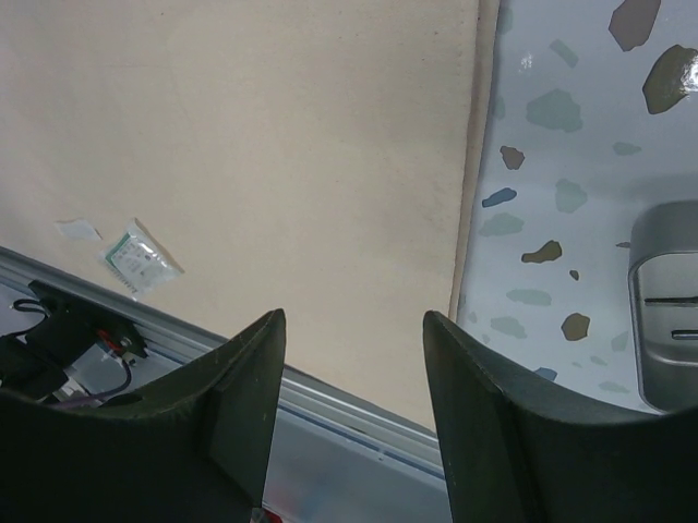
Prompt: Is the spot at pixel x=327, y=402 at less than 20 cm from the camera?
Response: nope

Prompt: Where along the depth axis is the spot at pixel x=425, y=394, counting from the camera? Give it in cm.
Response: roughly 29.3 cm

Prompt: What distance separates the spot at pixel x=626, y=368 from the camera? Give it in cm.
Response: roughly 21.3 cm

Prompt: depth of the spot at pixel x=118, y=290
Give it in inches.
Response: roughly 17.9 in

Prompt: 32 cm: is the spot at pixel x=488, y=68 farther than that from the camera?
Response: nope

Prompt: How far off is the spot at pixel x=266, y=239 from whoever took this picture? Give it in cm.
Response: roughly 27.3 cm

